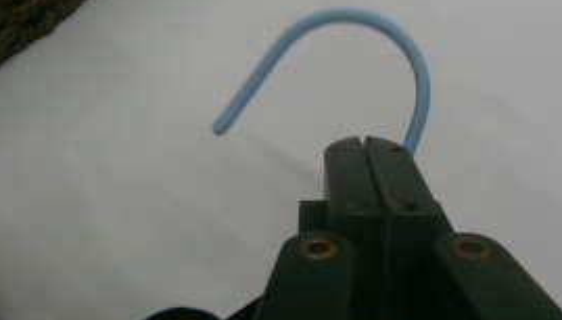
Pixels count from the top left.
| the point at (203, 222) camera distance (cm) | 20.7 |
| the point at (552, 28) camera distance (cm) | 22.5 |
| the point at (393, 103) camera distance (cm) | 22.0 |
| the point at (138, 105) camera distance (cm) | 23.9 |
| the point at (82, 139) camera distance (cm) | 23.5 |
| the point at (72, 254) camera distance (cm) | 21.0 |
